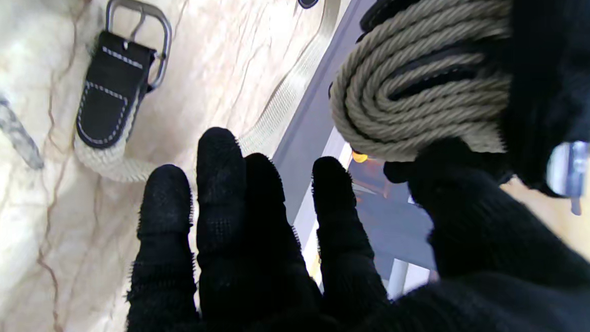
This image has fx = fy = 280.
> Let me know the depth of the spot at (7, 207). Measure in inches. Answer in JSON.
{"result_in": 5}
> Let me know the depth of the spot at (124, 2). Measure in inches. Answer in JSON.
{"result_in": 6}
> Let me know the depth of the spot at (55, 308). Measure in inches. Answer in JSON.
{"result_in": 7}
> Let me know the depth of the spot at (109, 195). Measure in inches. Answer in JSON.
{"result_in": 7}
